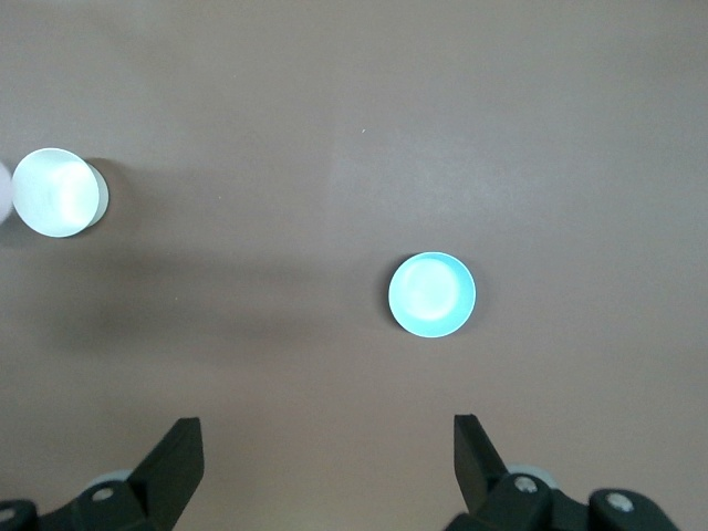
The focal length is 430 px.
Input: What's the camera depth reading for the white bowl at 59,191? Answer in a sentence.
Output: In camera coordinates, the white bowl at 59,191 has a depth of 23.6 inches.
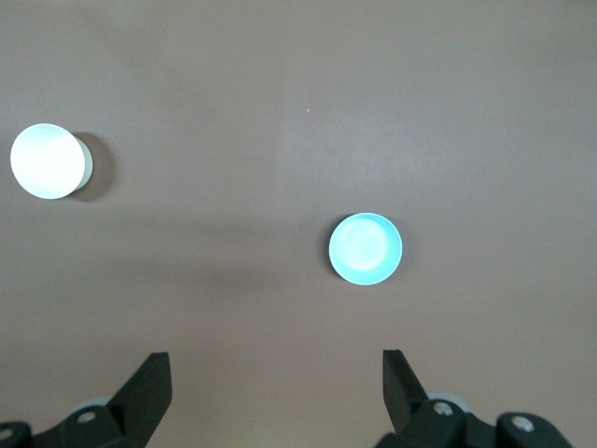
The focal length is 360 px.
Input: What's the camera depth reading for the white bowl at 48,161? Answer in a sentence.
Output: In camera coordinates, the white bowl at 48,161 has a depth of 23.6 inches.
